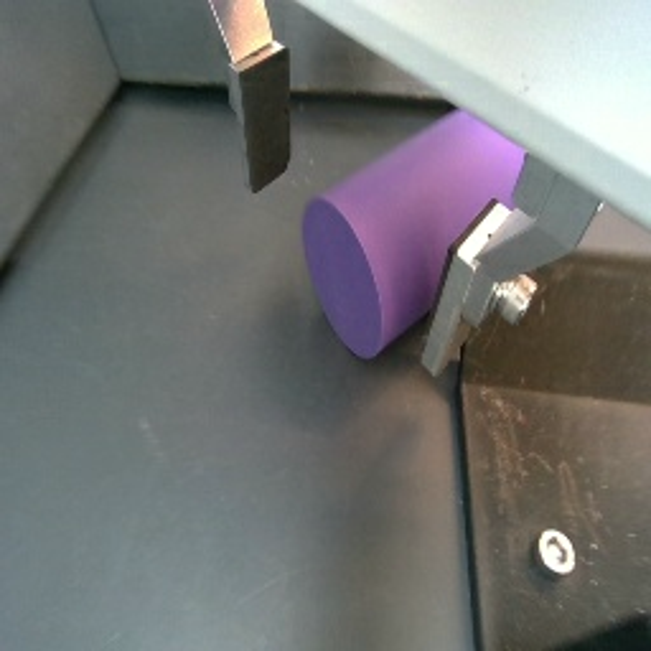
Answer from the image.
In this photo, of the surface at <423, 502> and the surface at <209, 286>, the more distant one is the surface at <209, 286>.
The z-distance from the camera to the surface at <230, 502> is 5.3 inches.
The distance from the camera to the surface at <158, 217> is 8.0 inches.
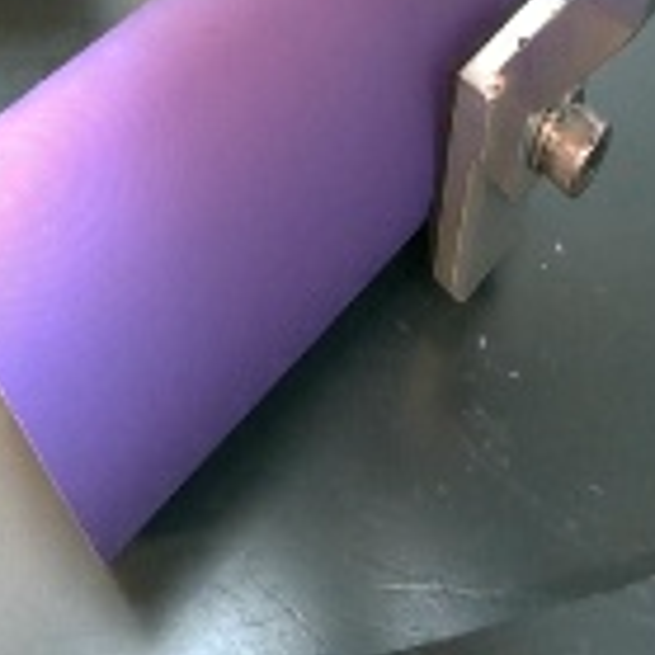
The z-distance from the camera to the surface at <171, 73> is 4.6 inches.
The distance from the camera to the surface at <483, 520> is 5.1 inches.
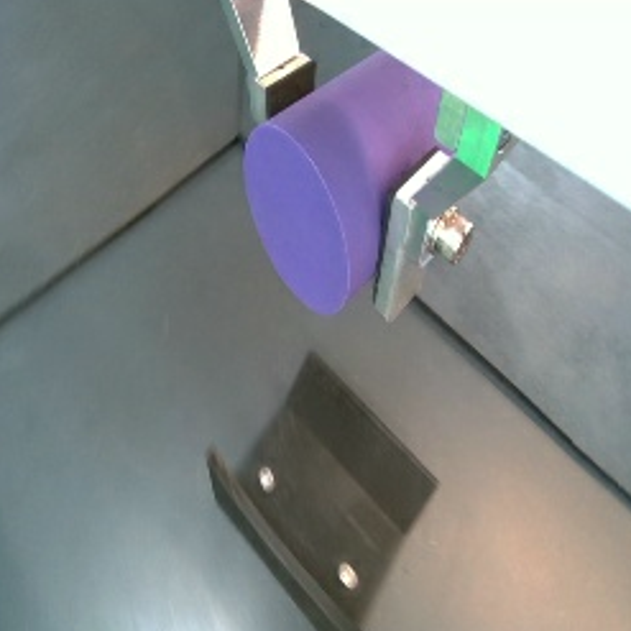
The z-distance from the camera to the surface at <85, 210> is 14.0 inches.
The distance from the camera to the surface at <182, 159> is 16.2 inches.
